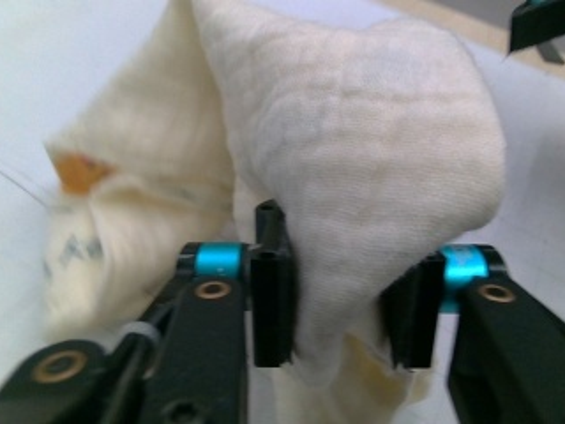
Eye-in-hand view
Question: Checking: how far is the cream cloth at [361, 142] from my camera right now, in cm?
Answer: About 7.6 centimeters.

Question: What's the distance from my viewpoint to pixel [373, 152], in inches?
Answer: Pixel [373, 152] sits about 2.9 inches away.

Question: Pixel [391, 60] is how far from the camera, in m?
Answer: It's roughly 0.081 meters from the lens.

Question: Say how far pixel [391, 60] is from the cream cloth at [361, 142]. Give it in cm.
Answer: Straight line: 2.0 centimeters.

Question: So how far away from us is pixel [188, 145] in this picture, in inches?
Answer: Somewhere near 5.8 inches.

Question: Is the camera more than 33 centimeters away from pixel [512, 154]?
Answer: No

